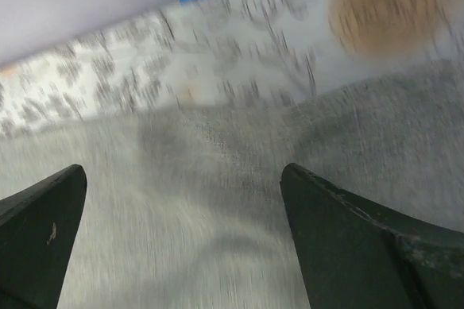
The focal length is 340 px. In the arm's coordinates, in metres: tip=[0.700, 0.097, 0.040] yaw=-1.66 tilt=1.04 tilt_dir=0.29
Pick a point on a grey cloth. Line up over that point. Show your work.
Grey cloth: at (185, 245)
Going straight down, the gripper lands at: (211, 167)
Error right in the picture ~ -0.017 m
Error up in the picture ~ -0.042 m
Picture right, in the arm's axes = (cos(yaw), sin(yaw)) = (cos(-1.66), sin(-1.66)) = (-0.089, -0.996)
Picture up, in the arm's axes = (-sin(yaw), cos(yaw)) = (0.996, -0.089)
Move = error right * picture right + error up * picture up = -0.017 * (-0.089, -0.996) + (-0.042) * (0.996, -0.089) = (-0.040, 0.021) m
Target = tip + move = (0.700, 0.097) + (-0.040, 0.021) = (0.660, 0.118) m
Length of the move = sqrt((-0.040)**2 + 0.021**2) = 0.045 m
Lined up before moving (within 0.02 m)? 0.045 >= 0.02, so no
